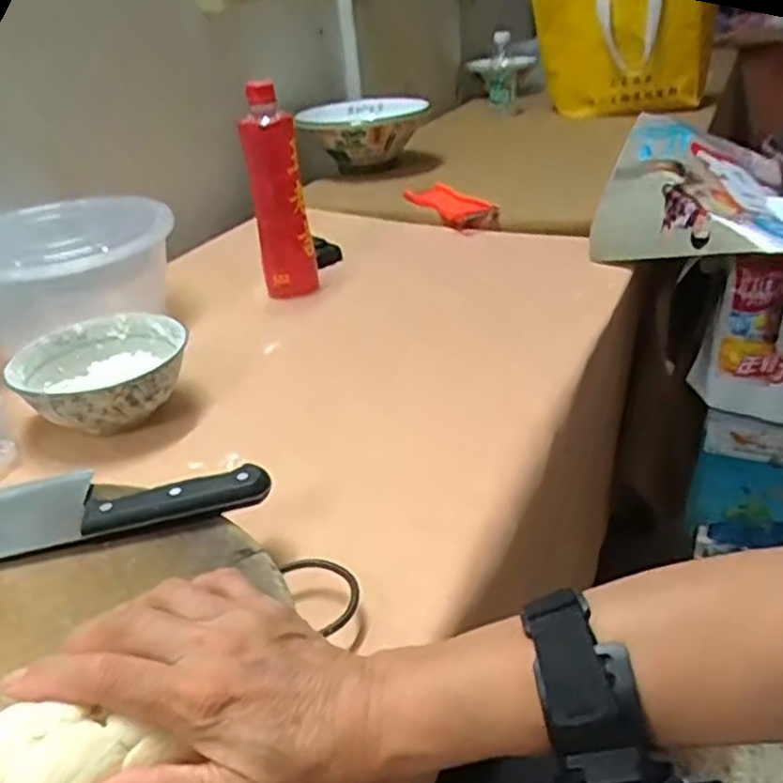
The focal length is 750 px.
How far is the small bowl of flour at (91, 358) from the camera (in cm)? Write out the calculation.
Edges: (3, 378), (187, 343)
True span ≈ 16.4 cm
Apparent span = √((187 - 3)² + (378 - 343)²) = 187 px
Depth = focal length · true span / apparent span = 750 · 16.4 / 187 = 65.8 cm
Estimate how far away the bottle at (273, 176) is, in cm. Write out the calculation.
Edges: (258, 81), (294, 297)
True span ≈ 24.6 cm
Apparent span = √((294 - 258)² + (297 - 81)²) = 219 px
Depth = focal length · true span / apparent span = 750 · 24.6 / 219 = 84.2 cm
